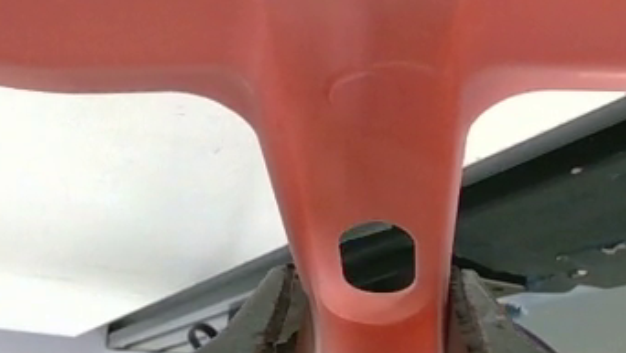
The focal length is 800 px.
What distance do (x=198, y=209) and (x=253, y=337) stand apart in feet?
0.620

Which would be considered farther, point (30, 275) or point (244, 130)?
point (30, 275)

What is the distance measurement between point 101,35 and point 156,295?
1.176 ft

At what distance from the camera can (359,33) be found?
0.093 m

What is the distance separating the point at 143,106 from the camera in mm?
206

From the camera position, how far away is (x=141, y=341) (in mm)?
640

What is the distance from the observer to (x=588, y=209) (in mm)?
267

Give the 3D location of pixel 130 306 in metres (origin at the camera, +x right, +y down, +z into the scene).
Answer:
(-0.104, 0.078, 0.476)

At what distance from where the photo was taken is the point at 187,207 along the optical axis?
28.5cm

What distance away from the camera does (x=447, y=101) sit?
95mm

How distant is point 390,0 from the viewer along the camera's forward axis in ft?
0.303

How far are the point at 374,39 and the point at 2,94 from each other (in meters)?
0.137

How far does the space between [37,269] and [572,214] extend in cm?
25.3

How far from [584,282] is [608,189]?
12.4 cm

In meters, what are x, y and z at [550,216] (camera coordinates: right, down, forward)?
(0.086, 0.015, 0.275)

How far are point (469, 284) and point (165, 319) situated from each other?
0.462 m

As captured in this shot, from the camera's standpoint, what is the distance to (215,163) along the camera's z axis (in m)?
0.243

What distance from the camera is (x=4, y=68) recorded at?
0.092 meters

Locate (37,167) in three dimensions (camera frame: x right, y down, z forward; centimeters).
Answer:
(-8.3, -0.2, 25.3)
